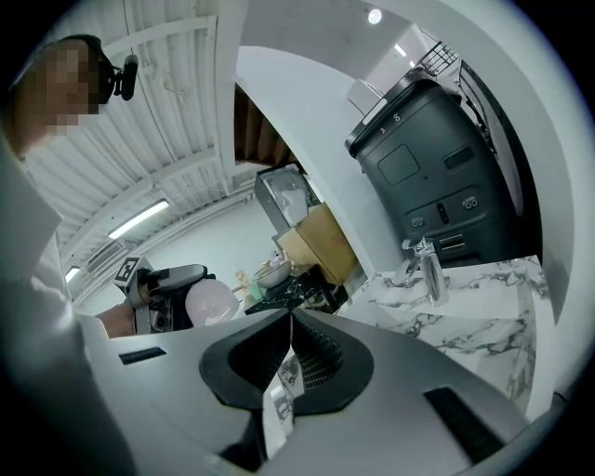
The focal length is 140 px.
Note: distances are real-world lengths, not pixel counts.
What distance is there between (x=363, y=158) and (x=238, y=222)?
128.52 inches

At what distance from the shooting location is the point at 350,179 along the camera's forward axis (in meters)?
0.819

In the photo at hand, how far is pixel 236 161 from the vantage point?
2203 millimetres

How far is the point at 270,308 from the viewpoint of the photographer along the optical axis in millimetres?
720

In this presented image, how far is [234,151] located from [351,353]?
2705mm

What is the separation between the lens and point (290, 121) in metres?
0.782

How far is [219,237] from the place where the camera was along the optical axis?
310.2 centimetres

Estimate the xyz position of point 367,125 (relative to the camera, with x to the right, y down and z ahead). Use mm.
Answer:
(287, -450, 432)

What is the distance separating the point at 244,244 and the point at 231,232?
17.15 inches

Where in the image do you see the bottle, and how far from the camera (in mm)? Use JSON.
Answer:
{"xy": [208, 301], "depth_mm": 167}

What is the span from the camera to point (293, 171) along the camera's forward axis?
179.6cm

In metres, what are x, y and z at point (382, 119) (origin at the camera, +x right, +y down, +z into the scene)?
(0.344, -0.473, 0.401)

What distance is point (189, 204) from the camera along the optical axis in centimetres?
266.7

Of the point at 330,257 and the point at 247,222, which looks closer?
the point at 330,257

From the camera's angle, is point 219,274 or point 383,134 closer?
point 383,134

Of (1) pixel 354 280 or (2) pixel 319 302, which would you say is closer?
(1) pixel 354 280

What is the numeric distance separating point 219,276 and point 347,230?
3021 millimetres

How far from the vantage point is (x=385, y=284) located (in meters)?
0.395
